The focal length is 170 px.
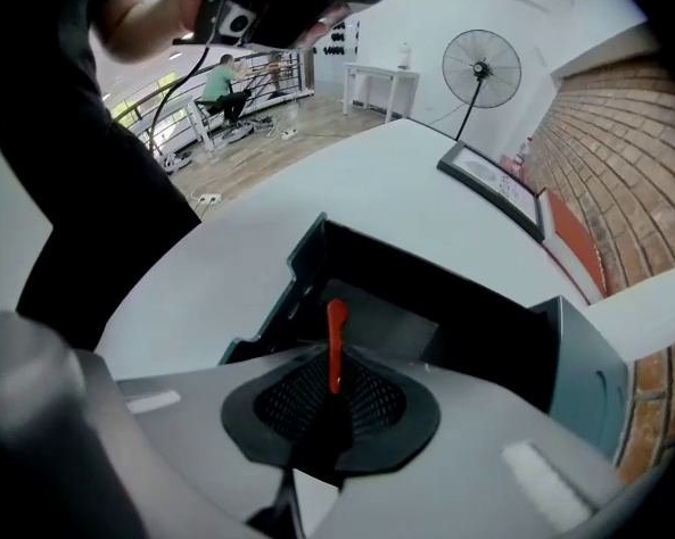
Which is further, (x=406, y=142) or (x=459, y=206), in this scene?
(x=406, y=142)

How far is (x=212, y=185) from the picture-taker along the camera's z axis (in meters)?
1.19

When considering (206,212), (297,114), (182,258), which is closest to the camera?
(182,258)

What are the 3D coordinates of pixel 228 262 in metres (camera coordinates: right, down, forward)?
(-0.106, -0.006, 0.149)

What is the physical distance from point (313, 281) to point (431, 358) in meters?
0.11

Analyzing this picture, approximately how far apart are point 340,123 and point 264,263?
8.281 feet

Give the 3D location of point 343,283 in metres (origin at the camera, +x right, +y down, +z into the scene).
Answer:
(0.005, 0.012, 0.147)

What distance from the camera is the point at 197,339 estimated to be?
0.12 metres

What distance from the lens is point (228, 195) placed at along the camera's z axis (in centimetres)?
114.4

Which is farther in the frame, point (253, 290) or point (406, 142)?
point (406, 142)

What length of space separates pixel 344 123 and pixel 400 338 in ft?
8.49

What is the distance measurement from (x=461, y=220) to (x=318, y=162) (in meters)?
0.20

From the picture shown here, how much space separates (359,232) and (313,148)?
1838 mm

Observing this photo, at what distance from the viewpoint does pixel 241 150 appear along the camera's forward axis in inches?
57.02

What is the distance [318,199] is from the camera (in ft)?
0.60

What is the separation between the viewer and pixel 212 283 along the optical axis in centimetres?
13.9

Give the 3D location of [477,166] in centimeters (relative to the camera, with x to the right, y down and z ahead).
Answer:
(24.7, -17.7, 21.9)

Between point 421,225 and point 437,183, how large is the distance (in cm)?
9.4

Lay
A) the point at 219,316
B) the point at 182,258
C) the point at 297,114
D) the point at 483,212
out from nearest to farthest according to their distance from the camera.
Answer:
the point at 219,316
the point at 182,258
the point at 483,212
the point at 297,114

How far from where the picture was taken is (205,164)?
1.35 metres

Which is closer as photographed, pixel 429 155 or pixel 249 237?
pixel 249 237

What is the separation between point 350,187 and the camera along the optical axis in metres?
0.19

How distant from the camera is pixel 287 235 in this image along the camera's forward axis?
0.16 m
